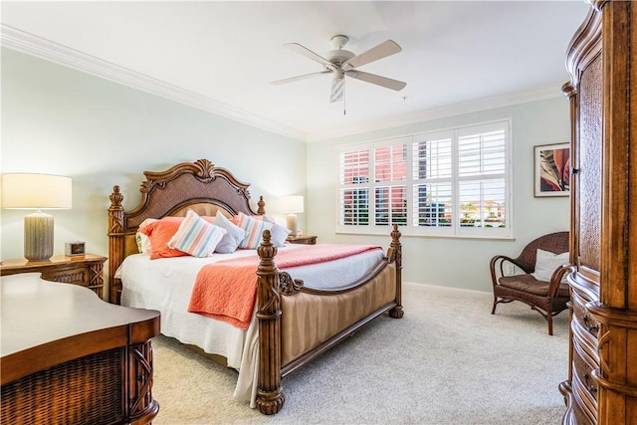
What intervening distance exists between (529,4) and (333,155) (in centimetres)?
355

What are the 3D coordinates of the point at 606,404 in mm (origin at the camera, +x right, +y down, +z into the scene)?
(786, 524, 852)

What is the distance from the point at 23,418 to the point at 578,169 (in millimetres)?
1905

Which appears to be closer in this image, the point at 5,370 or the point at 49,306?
the point at 5,370

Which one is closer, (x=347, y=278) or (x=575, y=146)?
(x=575, y=146)

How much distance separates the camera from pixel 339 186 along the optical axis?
5449mm

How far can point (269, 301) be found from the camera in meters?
1.81

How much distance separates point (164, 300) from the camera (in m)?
2.49

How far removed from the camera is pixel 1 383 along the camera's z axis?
0.53 m

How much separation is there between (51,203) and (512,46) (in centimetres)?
404

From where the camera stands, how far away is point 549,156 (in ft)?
12.2

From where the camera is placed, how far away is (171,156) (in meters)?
3.73

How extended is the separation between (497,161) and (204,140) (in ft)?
12.5

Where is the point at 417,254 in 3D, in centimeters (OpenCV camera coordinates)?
(147, 62, 463)

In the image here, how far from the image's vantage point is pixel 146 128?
3.49 m

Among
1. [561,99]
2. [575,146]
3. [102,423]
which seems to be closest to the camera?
[102,423]

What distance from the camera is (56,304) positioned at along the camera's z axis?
3.08 feet

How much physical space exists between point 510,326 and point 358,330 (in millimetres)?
1527

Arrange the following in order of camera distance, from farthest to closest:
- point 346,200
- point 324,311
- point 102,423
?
point 346,200 > point 324,311 > point 102,423

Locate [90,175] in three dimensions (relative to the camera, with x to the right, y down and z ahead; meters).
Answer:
(-2.23, -0.36, 3.05)

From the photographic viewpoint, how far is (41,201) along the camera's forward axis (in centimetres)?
236

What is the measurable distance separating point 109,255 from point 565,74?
507cm

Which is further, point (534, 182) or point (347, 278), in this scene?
point (534, 182)
